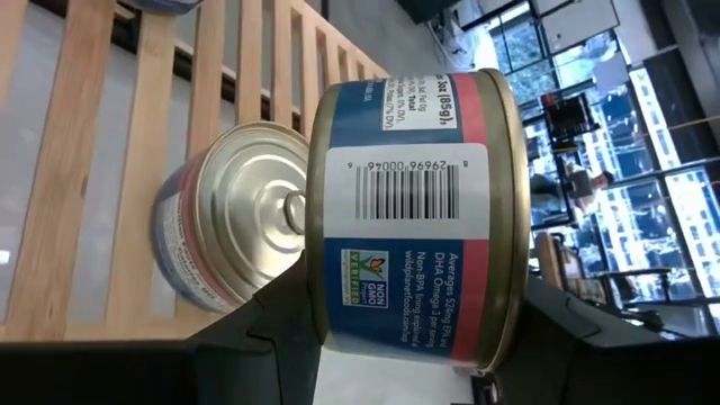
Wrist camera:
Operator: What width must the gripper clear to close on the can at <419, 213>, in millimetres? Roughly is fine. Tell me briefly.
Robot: Maybe 44 mm.
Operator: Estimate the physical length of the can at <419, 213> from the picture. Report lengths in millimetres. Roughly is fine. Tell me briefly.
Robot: close to 67 mm
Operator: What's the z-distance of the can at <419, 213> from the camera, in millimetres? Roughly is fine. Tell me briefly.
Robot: Roughly 72 mm.
